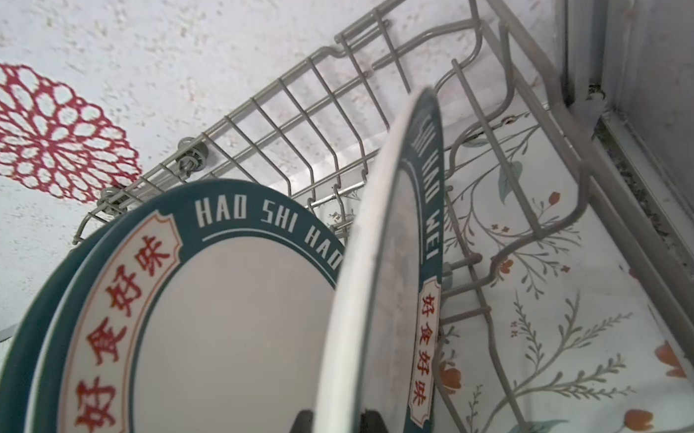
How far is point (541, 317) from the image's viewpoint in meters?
0.187

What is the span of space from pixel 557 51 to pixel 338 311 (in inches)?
11.36

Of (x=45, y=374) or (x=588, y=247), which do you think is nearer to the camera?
(x=45, y=374)

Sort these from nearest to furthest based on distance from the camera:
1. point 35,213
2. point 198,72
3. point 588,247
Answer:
point 588,247, point 198,72, point 35,213

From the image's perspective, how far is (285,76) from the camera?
281mm

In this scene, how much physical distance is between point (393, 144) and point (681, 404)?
0.172 m

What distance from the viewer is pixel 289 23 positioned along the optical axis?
0.848ft

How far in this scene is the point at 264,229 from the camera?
6.46 inches

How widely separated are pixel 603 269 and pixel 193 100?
0.327 meters

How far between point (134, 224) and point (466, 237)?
0.640 ft

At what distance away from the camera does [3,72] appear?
0.899 feet

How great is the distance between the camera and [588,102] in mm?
266

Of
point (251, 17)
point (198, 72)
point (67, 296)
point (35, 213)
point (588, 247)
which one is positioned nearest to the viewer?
point (67, 296)

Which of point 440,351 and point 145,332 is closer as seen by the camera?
point 145,332

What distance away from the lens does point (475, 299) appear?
0.679 ft

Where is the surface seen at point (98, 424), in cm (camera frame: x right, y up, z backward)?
(-6.9, -5.4, -8.7)

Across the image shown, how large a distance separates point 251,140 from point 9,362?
26.6 cm

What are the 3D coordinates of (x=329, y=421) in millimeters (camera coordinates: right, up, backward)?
(-3, -36, -61)

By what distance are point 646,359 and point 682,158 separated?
133 millimetres

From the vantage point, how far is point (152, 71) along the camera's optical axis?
0.921ft

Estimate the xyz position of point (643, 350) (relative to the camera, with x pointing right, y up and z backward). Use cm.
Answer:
(14.2, -6.1, -16.0)

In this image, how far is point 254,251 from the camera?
0.154 meters

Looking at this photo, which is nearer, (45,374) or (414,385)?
(45,374)
